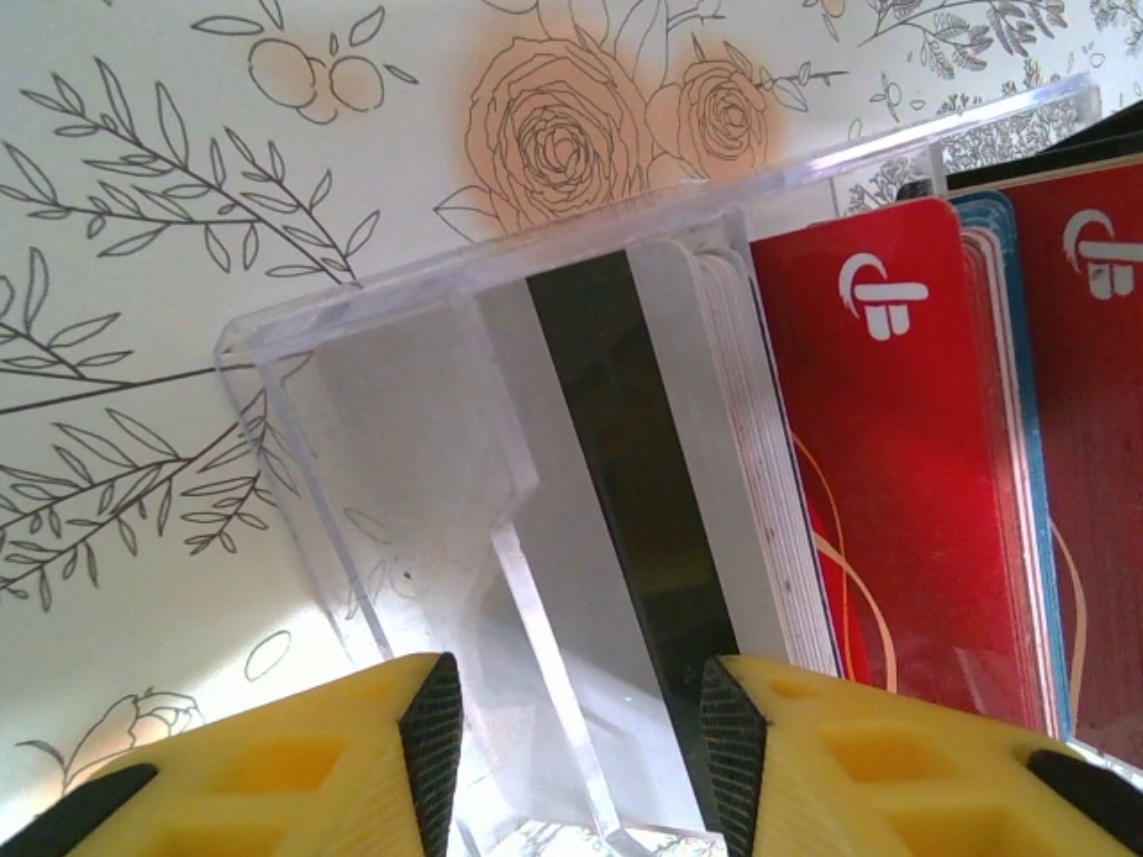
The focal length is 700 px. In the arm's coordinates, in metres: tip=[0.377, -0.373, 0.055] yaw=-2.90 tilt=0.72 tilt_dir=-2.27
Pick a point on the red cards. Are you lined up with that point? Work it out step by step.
Red cards: pixel (893, 449)
Going straight down, the gripper lands at: (574, 674)
Error right in the image ≈ 0.029 m
Error up in the image ≈ 0.031 m
Image right, in the arm's axes = (cos(yaw), sin(yaw)) = (cos(-2.90), sin(-2.90)) = (-0.971, -0.239)
Image up, in the arm's axes = (-sin(yaw), cos(yaw)) = (0.239, -0.971)
Move = error right · image right + error up · image up = 0.029 · (-0.971, -0.239) + 0.031 · (0.239, -0.971) = (-0.021, -0.037) m
Goal = tip + move = (0.377, -0.373) + (-0.021, -0.037) = (0.356, -0.410) m
Length of the move = √((-0.021)² + (-0.037)²) = 0.043 m
Lined up (within 0.02 m)? 0.043 ≥ 0.02, so no
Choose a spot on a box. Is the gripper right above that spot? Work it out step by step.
Box: pixel (395, 411)
Going straight down, the gripper lands at: (574, 674)
Error right in the image ≈ -0.019 m
Error up in the image ≈ 0.037 m
Image right, in the arm's axes = (cos(yaw), sin(yaw)) = (cos(-2.90), sin(-2.90)) = (-0.971, -0.239)
Image up, in the arm's axes = (-sin(yaw), cos(yaw)) = (0.239, -0.971)
Move = error right · image right + error up · image up = -0.019 · (-0.971, -0.239) + 0.037 · (0.239, -0.971) = (0.027, -0.031) m
Goal = tip + move = (0.377, -0.373) + (0.027, -0.031) = (0.404, -0.404) m
Length of the move = √(0.027² + (-0.031)²) = 0.041 m
Lined up (within 0.02 m)? 0.041 ≥ 0.02, so no
